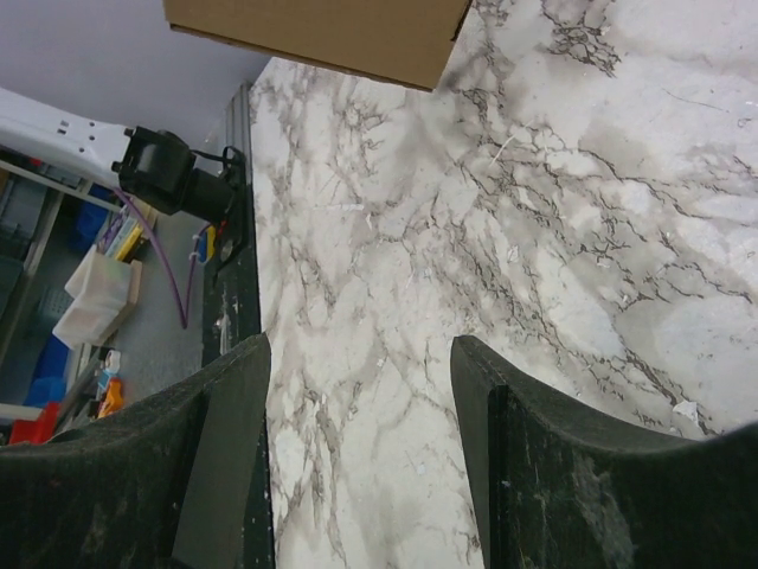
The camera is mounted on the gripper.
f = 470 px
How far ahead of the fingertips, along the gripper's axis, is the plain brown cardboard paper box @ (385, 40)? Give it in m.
0.256 metres.

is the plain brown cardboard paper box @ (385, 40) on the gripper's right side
Yes.

